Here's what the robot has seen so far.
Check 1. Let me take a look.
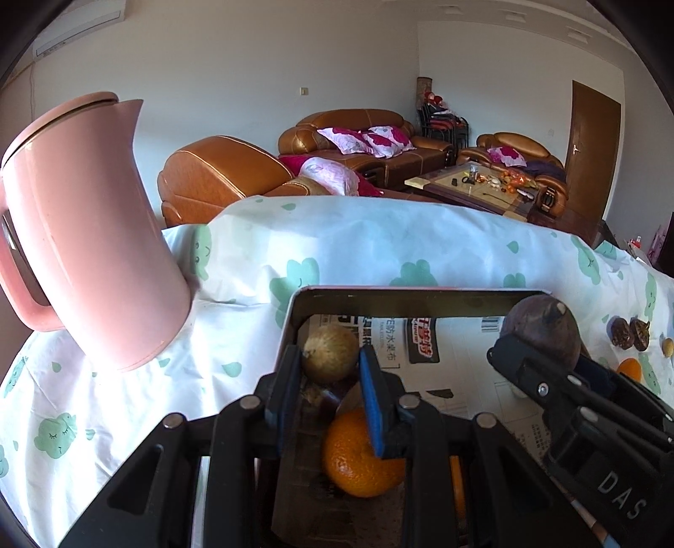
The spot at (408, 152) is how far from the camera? It's roughly 245 cm from the lens.
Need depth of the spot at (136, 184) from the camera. Estimated at 15 cm.
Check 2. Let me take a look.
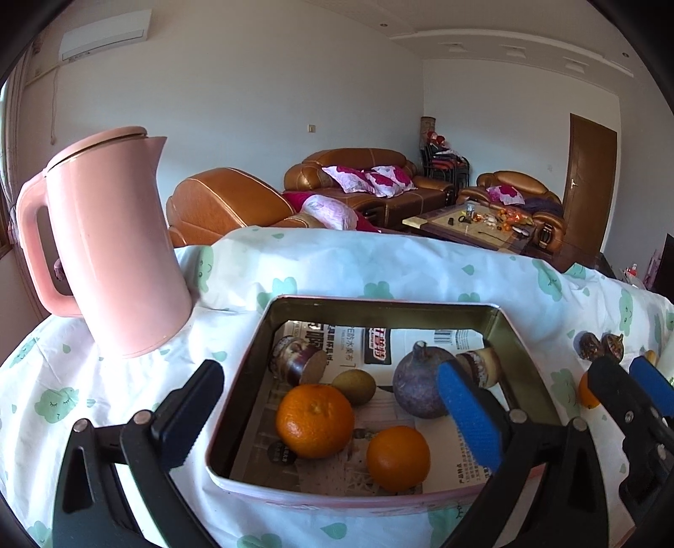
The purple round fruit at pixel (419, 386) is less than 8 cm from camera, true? No
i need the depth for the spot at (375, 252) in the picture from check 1 Around 20 cm.
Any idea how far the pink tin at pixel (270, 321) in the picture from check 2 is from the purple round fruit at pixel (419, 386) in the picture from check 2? It's about 12 cm.
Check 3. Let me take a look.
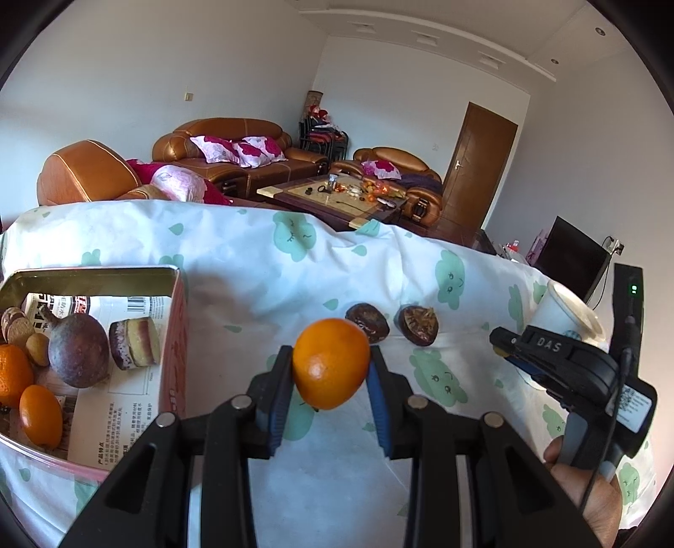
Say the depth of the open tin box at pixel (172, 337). The depth is 13 cm.
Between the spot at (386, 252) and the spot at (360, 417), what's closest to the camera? It looks like the spot at (360, 417) is nearer.
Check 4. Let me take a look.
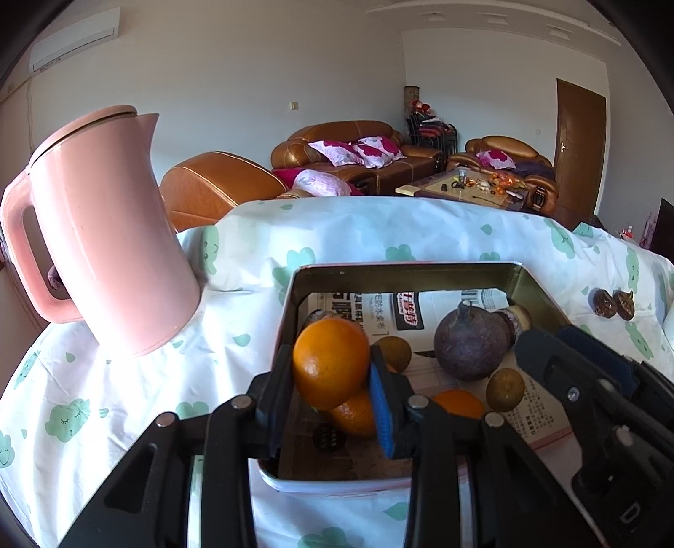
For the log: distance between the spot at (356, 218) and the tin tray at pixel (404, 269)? Around 8 cm.
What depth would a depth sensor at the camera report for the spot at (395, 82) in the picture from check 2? It's about 291 cm away.
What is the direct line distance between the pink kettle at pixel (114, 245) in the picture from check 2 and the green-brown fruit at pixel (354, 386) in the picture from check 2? They're about 23 cm apart.
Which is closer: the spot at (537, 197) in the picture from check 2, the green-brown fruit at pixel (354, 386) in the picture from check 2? The green-brown fruit at pixel (354, 386) in the picture from check 2, I think.
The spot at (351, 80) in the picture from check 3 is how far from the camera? Depth: 329 cm.
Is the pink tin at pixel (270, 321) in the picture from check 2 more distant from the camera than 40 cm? No
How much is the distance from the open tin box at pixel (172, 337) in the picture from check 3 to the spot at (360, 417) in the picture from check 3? Roughly 13 cm in a straight line.
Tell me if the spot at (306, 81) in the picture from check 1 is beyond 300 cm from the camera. No
